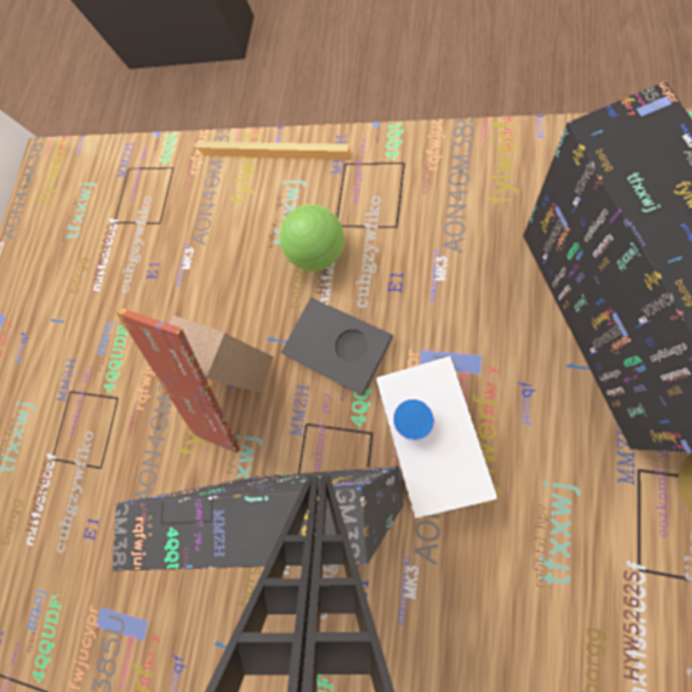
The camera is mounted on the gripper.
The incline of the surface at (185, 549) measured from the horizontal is 0°.
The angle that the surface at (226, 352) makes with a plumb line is 0°.
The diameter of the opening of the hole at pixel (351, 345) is 3.4 centimetres.
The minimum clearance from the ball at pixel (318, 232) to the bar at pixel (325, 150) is 8.4 centimetres.
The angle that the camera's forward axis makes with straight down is 18°.
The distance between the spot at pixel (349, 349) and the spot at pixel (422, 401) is 9.6 centimetres.
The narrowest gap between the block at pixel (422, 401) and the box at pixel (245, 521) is 0.5 centimetres.
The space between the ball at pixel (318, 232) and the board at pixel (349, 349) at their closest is 2.6 centimetres.
